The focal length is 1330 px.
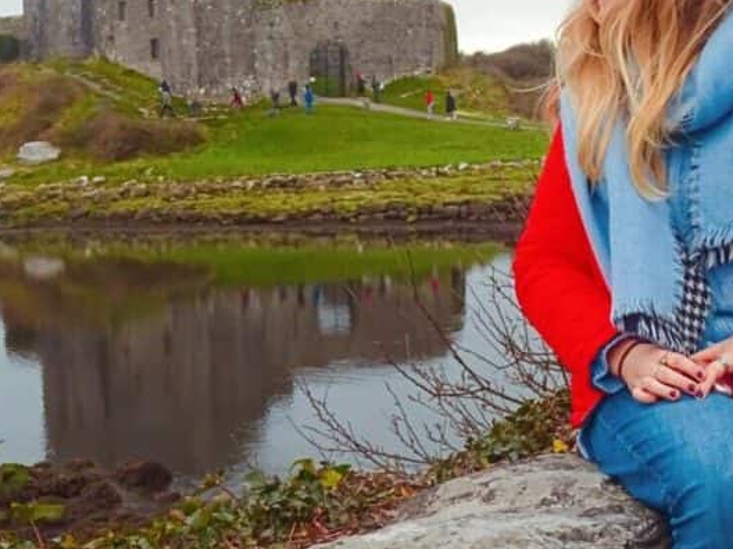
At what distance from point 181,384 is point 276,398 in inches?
71.8

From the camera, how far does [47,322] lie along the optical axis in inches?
864

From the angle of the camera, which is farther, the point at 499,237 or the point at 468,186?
the point at 468,186

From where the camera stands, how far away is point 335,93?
4876 cm

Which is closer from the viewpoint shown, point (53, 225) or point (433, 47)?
point (53, 225)

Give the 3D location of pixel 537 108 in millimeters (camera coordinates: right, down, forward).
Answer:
(444, -430, 3412)

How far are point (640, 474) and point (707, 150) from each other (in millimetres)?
713

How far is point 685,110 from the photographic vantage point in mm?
2812

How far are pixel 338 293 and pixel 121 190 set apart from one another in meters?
16.3

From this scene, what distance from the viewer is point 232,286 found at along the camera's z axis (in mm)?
24550

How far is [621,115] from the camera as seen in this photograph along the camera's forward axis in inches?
116

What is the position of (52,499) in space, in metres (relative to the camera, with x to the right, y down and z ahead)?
(-2.84, 2.03, 12.14)

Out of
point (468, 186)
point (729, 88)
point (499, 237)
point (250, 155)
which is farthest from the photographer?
point (250, 155)

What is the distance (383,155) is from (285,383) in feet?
75.9

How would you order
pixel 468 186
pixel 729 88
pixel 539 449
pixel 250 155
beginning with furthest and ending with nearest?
pixel 250 155, pixel 468 186, pixel 539 449, pixel 729 88

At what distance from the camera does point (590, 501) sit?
2.93 metres

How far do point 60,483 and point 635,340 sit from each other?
33.5 ft

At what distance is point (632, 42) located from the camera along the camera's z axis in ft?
9.78

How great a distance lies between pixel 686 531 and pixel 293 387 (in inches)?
542

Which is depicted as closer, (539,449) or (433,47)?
(539,449)

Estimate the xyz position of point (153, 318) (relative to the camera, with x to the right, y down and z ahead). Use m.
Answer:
(-3.49, 0.71, 21.78)

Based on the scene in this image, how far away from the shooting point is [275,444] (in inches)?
537

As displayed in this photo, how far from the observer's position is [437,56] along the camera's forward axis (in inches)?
1956
